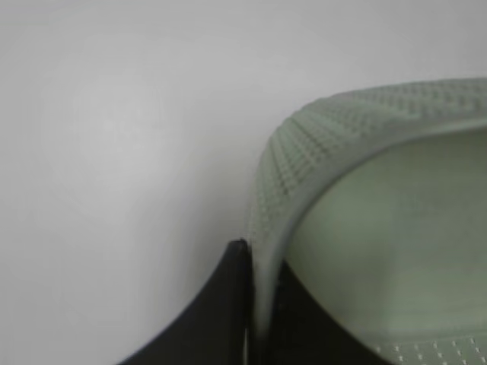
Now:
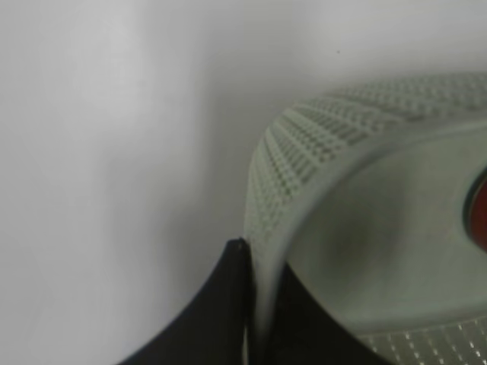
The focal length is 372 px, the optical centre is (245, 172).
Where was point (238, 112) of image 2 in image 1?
[198, 129]
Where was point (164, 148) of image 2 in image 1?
[152, 156]
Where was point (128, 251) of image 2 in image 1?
[129, 233]
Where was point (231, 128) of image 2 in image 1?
[194, 140]
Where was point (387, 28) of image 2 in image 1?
[282, 74]
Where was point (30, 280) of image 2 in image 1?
[59, 260]
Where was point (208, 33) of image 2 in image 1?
[175, 84]
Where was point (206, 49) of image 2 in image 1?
[174, 93]
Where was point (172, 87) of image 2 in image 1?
[155, 117]
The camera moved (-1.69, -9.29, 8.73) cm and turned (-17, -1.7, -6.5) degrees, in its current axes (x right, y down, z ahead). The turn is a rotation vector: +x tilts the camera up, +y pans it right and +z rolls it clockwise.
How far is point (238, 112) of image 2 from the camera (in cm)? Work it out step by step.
In image 1: (198, 129)
Lens distortion: small
Without the rotation = (198, 129) rotated by (17, 1.7, 6.5) degrees = (218, 5)
Shift in y = 5 - 112 = -107 px
Pixels from centre = 5 - 172 = -167 px
Depth = (focal length * move down - pixels from centre * move ahead) / shift = (372 * (-9.29) - (-167) * 8.73) / (-107) = (-3455.88 - (-1457.91)) / (-107) = -1997.97 / (-107) = 18.7 cm
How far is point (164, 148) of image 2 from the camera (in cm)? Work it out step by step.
In image 1: (152, 156)
Lens distortion: small
Without the rotation = (152, 156) rotated by (17, 1.7, 6.5) degrees = (167, 31)
Shift in y = 31 - 148 = -117 px
Pixels from centre = 31 - 172 = -141 px
Depth = (focal length * move down - pixels from centre * move ahead) / shift = (372 * (-9.29) - (-141) * 8.73) / (-117) = (-3455.88 - (-1230.93)) / (-117) = -2224.95 / (-117) = 19.0 cm
